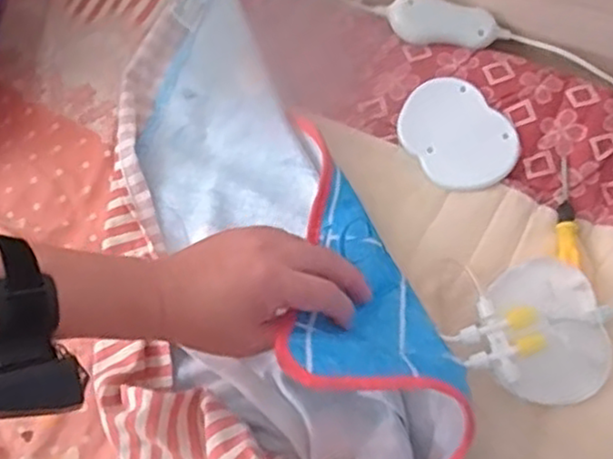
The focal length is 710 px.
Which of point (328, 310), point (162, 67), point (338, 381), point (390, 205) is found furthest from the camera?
point (162, 67)

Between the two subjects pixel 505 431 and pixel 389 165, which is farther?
pixel 389 165

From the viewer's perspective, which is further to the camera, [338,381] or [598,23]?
[598,23]

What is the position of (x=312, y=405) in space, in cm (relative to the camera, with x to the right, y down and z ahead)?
(0.5, 12.9, 52.1)

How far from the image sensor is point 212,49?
25.69 inches

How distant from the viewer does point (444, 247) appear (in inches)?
22.47

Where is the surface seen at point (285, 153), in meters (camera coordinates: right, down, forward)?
(-0.017, -0.064, 0.597)

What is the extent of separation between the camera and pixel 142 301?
0.455 metres

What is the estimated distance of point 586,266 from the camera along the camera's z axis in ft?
1.813

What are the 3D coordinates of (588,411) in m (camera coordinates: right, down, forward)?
(0.201, 0.130, 0.504)

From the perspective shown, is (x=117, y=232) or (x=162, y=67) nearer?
(x=117, y=232)

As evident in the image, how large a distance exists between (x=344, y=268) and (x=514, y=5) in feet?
1.043

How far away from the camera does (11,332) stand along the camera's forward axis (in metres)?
0.419

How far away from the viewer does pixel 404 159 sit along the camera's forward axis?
0.594m

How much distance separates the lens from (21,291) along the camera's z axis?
16.30 inches

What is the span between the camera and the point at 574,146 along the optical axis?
1.915 feet

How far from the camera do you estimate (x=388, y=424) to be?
512 mm

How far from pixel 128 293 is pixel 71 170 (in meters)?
0.220

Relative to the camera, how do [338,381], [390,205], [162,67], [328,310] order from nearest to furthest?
[338,381], [328,310], [390,205], [162,67]

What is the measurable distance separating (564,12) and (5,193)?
514mm

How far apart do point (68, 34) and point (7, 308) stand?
0.366 m

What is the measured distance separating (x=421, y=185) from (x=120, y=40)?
317 millimetres

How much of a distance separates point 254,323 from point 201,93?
0.830 feet
